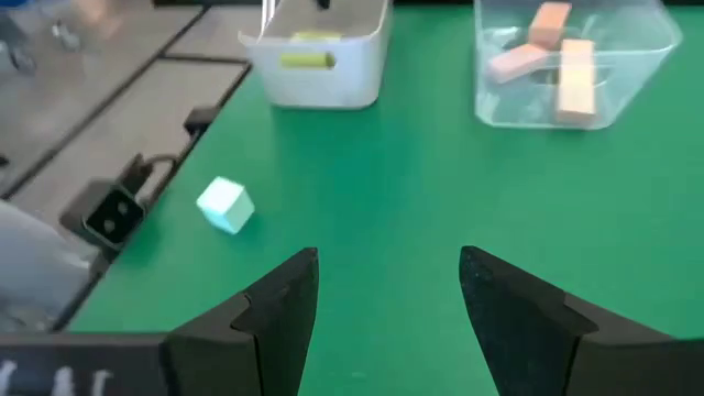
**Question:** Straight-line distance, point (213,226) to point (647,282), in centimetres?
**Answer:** 32.9

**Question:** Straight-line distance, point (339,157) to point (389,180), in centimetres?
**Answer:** 5.7

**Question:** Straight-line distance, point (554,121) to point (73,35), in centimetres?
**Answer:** 287.4

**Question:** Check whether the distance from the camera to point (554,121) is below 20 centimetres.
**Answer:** No

